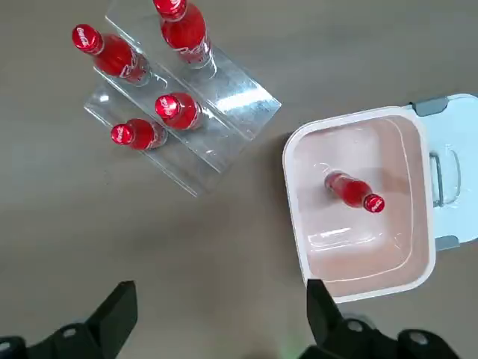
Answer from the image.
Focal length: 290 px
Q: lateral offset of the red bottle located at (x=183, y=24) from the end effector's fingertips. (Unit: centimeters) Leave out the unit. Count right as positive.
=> -5.0
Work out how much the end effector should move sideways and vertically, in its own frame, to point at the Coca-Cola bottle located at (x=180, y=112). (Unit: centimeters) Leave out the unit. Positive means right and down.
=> -6.2, -11.2
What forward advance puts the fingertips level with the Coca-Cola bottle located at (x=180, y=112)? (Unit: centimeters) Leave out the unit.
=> 19.6
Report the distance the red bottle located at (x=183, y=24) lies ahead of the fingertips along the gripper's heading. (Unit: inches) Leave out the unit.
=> 6.4
